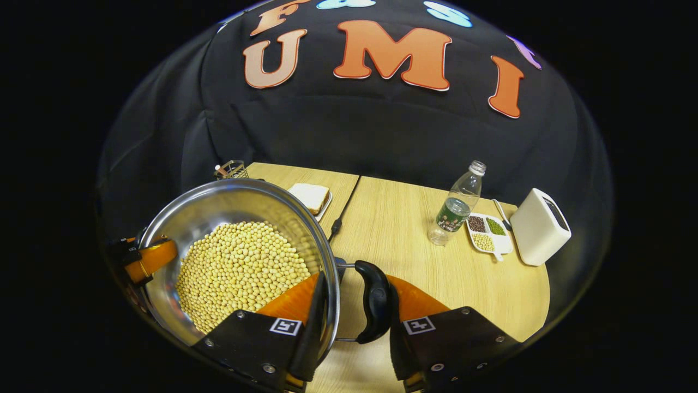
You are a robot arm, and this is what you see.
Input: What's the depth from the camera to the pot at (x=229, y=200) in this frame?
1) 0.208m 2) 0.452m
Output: 1
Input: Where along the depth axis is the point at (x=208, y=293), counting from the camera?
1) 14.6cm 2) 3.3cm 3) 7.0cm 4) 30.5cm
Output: 1
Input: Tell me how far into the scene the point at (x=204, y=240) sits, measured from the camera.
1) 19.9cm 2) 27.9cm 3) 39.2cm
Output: 1
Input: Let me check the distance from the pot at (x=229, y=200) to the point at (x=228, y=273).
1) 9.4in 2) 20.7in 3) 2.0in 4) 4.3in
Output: 4
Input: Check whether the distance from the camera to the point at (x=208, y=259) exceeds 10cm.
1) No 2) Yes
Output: 2
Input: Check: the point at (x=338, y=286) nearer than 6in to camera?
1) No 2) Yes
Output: 2
